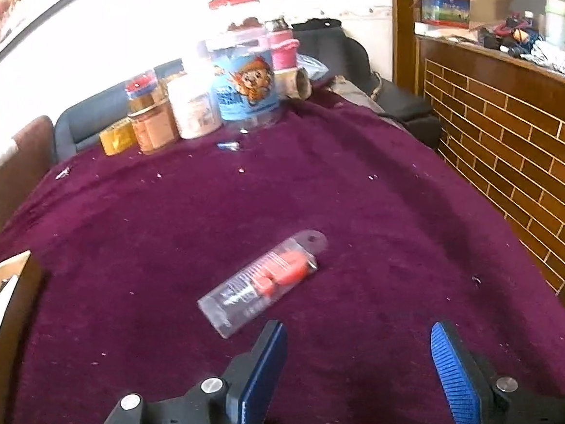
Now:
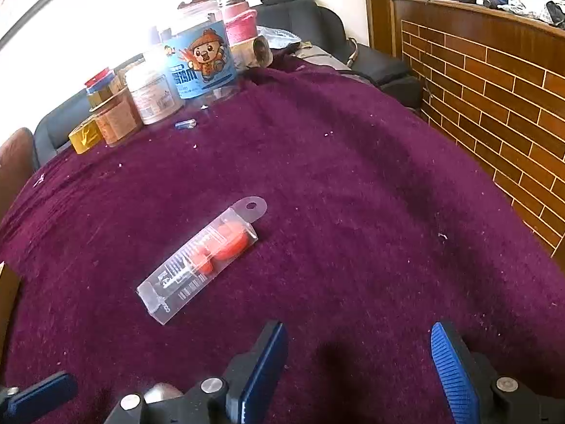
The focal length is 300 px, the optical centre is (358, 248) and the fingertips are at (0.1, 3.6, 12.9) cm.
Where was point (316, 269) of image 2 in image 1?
[373, 300]
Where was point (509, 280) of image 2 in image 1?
[528, 317]
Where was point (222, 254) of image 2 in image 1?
[286, 279]
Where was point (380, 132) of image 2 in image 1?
[425, 185]
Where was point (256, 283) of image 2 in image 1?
[317, 307]
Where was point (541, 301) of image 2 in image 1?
[551, 334]
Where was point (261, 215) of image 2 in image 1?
[323, 248]
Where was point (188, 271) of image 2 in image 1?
[252, 290]
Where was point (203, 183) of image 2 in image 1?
[258, 209]
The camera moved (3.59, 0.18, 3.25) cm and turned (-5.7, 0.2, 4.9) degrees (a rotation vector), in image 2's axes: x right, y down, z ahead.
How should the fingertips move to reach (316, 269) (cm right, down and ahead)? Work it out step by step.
Match in image 1: (373, 300)
Lens distortion: small
Without the rotation = (373, 300) rotated by (5.7, -0.2, -4.9) degrees = (375, 268)
Parallax in x = 375 - 316 = 59 px
Pixels from centre = 375 - 358 = 17 px
Depth = (focal length * move right - pixels from centre * move ahead) / parallax = (300 * 3.59 - 17 * 3.25) / 59 = (1077 - 55.25) / 59 = 1021.75 / 59 = 17.3 cm
Right of the camera = (x - centre x) * depth / focal length = (316 - 358) * 17.3 / 300 = -2.4 cm
Down from the camera = (y - centre y) * depth / focal length = (269 - 248) * 17.3 / 300 = 1.2 cm
Offset = (right, down, depth) - fingertips = (-2.4, 1.2, 17.3) - (0.1, 3.6, 12.9) = (-2.5, -2.4, 4.4) cm
If I closed now, would that point be between the fingertips? no
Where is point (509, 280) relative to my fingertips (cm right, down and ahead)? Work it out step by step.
Match in image 1: (528, 317)
Lens distortion: too large to triangulate
Estimated depth ~ 14.8 cm
Right of the camera ~ 8.2 cm
Down from the camera ~ 1.7 cm
Offset = (right, down, depth) - fingertips = (8.2, 1.7, 14.8) - (0.1, 3.6, 12.9) = (8.1, -1.9, 1.9) cm
If I closed now, would that point be between the fingertips? no
